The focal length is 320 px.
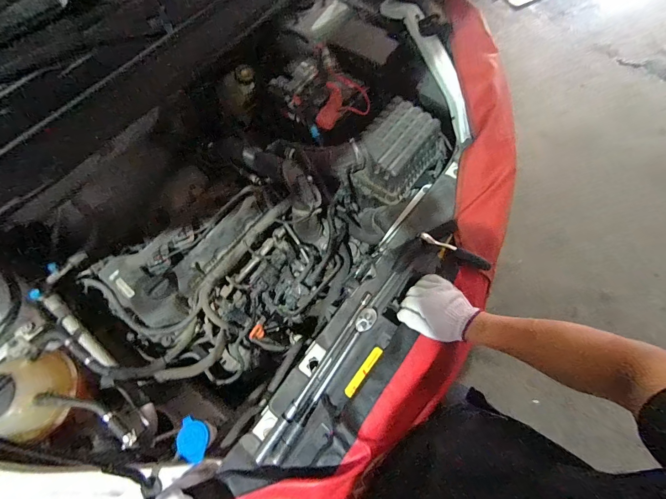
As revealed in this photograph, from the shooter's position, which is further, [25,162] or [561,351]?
[25,162]

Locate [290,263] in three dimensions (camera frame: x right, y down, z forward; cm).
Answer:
(-11.8, 3.8, 87.3)

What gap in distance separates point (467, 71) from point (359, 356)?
0.733m

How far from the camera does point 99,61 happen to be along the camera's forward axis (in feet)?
2.542

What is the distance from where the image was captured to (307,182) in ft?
2.547

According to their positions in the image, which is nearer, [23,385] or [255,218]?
[23,385]

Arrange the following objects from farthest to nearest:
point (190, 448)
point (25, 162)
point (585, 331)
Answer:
point (25, 162) > point (190, 448) > point (585, 331)

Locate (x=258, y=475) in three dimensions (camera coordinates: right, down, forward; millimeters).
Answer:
(-119, 365, 509)

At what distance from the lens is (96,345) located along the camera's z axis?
67.4 cm

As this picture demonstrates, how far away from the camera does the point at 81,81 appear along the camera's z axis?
769 millimetres

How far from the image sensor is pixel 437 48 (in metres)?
0.847

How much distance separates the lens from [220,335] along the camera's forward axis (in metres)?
0.737

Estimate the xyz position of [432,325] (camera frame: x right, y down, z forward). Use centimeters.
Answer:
(18.1, 13.9, 57.6)

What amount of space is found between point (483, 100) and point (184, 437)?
965 mm

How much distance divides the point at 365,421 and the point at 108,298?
2.178 feet

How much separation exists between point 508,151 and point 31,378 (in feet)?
3.651

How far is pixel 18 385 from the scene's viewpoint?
1.844 feet

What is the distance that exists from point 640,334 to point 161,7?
8.169ft

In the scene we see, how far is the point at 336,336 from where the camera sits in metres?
0.614

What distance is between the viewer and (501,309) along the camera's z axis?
167.7cm

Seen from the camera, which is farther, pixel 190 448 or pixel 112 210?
pixel 112 210

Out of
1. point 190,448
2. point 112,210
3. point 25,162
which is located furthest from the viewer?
point 112,210

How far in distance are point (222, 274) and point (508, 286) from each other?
4.837 feet
